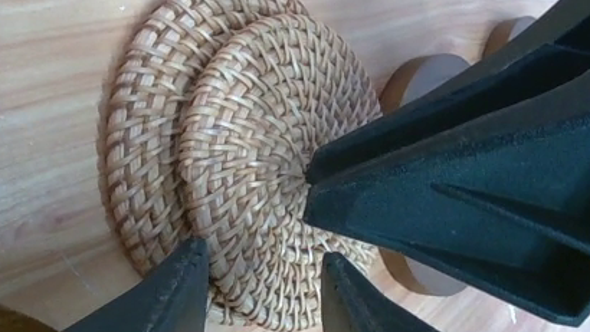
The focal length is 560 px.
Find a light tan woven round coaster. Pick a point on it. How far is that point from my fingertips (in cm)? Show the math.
Where the fingertips would meet: pixel (263, 256), depth ≈ 14.9 cm
Light tan woven round coaster: pixel (284, 88), depth ≈ 16.7 cm
Forward = object depth - fingertip depth = 16.7 - 14.9 = 1.8 cm
Right of the fingertips ≈ 0.6 cm
Down from the fingertips ≈ -4.8 cm
Total distance = √(forward² + right² + down²) = √(1.8² + 0.6² + (-4.8)²) = 5.2 cm
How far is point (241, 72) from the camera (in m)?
0.156
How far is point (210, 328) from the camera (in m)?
0.167
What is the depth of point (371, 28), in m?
0.226
